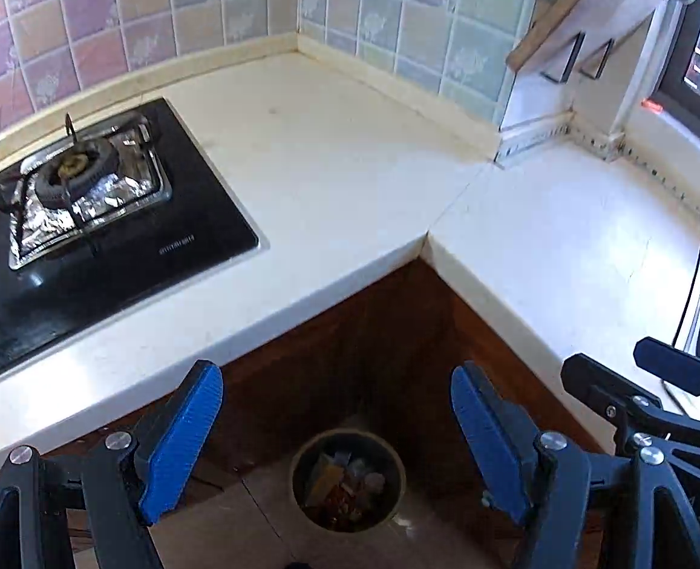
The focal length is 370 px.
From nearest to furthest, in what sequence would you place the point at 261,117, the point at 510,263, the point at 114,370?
the point at 114,370, the point at 510,263, the point at 261,117

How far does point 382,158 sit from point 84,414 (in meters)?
0.525

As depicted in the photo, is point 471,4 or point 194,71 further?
point 194,71

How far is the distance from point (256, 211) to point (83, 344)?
0.891 ft

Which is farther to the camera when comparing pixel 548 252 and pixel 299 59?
pixel 299 59

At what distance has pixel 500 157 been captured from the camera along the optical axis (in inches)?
21.70

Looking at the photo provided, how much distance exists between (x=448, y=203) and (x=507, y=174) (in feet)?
0.502

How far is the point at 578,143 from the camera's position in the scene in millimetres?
646

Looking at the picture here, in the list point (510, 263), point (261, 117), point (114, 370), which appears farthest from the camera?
point (261, 117)

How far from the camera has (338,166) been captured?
20.80 inches

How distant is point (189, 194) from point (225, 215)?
7.3cm

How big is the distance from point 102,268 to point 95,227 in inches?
2.98

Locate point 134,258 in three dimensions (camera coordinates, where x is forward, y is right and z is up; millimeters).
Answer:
(389, -258, 30)

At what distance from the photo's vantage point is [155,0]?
502 mm

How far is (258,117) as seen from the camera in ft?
1.967

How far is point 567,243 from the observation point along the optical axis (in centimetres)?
46.8

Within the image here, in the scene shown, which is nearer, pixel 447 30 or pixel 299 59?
pixel 447 30

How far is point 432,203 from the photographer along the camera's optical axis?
1.621ft

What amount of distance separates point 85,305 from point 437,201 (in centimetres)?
47.0

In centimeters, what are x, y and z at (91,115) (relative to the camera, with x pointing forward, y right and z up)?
(58.5, -55.1, 35.7)

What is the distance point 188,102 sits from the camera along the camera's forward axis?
0.624m

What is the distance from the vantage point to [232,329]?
35.6 centimetres

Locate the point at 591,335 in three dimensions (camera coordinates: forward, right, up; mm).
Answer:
(370, 288, -63)
